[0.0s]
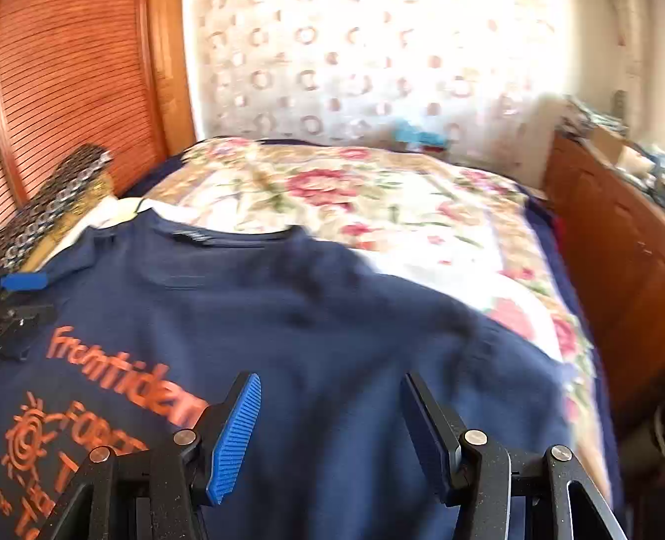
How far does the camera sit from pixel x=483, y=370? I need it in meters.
0.165 metres, roughly.
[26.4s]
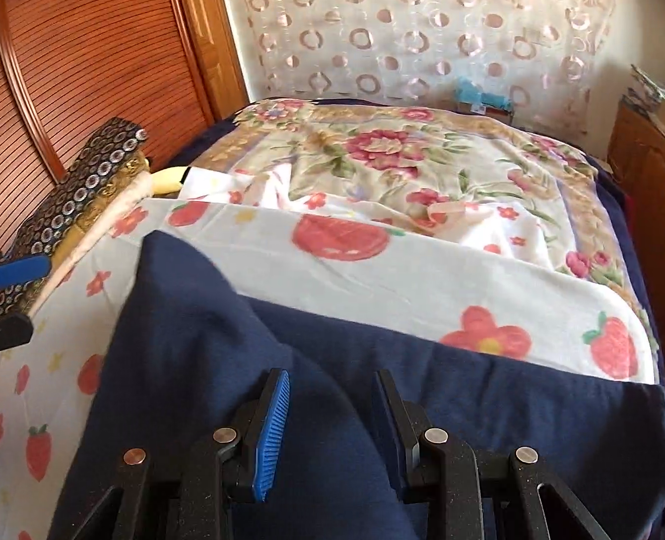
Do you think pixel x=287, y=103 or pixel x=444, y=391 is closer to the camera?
Pretty sure it's pixel x=444, y=391.
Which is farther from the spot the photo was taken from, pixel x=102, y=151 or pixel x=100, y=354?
I'd go with pixel x=102, y=151.
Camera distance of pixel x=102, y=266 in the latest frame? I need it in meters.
It's roughly 0.251 metres from the lens.
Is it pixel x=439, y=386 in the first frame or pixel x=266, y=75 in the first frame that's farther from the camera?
Pixel x=266, y=75 in the first frame is further away.
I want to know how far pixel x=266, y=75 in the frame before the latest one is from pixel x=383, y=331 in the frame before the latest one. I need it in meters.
Looks like 2.003 metres.
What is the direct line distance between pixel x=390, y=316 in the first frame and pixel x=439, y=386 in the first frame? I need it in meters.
0.059 metres or so.
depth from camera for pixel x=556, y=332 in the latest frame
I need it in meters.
The depth is 0.144 metres.
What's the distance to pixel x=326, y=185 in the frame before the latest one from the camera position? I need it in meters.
Somewhere near 0.960 metres.
